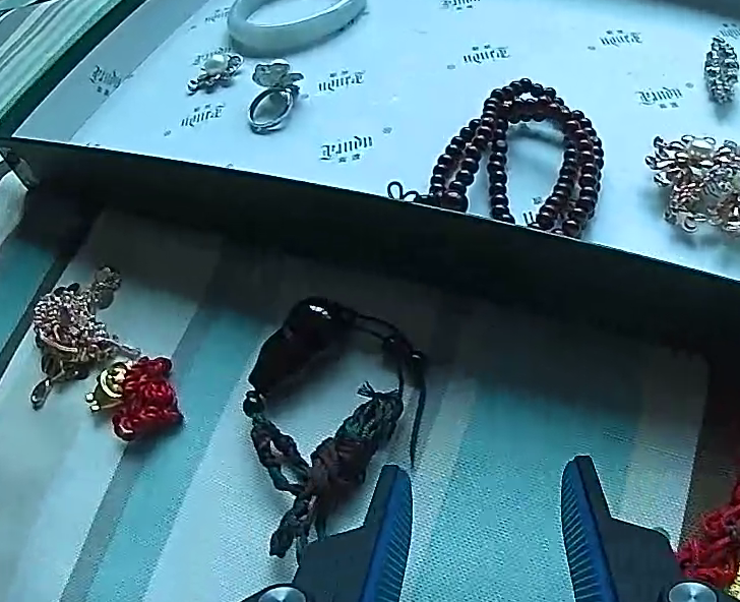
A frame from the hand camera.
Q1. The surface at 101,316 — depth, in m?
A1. Around 0.198 metres.

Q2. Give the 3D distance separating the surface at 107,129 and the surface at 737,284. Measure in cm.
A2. That's roughly 25.5 centimetres.

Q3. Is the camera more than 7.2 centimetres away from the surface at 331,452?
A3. yes

